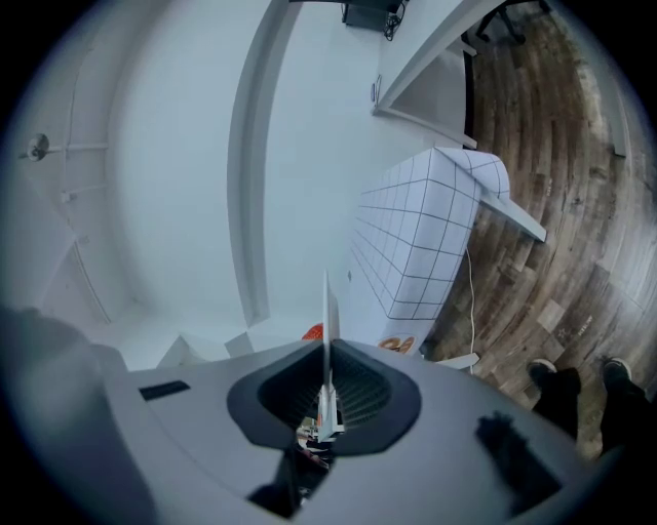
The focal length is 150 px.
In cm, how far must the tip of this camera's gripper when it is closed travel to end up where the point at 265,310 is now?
125.0

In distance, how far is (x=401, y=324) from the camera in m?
0.36

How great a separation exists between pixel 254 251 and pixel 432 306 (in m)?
1.01

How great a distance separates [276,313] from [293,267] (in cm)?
46.8

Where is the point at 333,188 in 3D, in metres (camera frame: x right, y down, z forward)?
(0.021, -0.396, 0.821)

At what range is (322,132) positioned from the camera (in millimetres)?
695

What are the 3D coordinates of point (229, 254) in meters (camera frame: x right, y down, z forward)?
(-0.594, -0.024, 0.828)

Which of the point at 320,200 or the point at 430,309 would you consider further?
the point at 320,200

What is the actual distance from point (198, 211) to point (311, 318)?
1.10 meters

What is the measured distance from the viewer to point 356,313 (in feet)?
1.97

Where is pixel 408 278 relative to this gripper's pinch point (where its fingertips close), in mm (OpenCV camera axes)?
(177, -11, 206)

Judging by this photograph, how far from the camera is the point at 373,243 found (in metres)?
0.52

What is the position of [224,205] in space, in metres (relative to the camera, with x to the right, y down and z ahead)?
(-0.560, -0.285, 0.711)

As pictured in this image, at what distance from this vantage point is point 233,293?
0.94 metres

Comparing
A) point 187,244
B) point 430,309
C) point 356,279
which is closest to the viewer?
point 430,309

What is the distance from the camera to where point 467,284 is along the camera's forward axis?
786 mm

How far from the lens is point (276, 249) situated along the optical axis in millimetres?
973

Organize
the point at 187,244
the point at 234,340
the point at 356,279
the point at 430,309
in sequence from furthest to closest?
the point at 234,340, the point at 187,244, the point at 356,279, the point at 430,309

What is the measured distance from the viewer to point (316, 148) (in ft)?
2.40

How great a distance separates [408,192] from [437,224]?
0.337 ft

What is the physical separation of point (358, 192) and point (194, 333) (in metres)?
1.55

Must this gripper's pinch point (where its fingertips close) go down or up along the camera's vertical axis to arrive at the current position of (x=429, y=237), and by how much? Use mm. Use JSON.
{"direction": "up", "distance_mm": 97}

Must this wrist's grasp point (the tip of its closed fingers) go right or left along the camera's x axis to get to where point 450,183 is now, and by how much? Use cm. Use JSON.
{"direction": "right", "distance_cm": 24.7}

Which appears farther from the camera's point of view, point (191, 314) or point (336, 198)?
point (191, 314)

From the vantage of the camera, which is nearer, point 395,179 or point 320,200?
point 395,179

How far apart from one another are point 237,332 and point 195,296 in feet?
1.43

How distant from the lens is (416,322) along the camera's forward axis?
0.36 m
